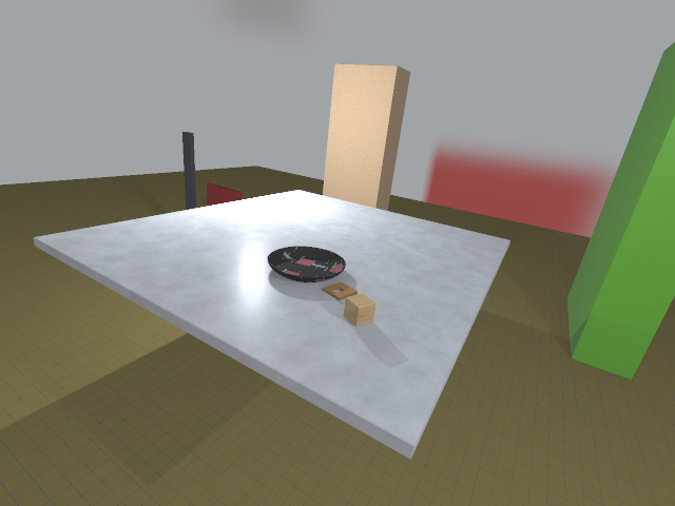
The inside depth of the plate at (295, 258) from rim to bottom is 0.027 m.
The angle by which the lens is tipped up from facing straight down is 69 deg.
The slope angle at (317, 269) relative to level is 0 deg.
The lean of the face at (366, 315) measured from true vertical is 0 deg.
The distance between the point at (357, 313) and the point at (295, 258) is 0.385 m.
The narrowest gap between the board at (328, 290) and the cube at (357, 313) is 0.065 m.
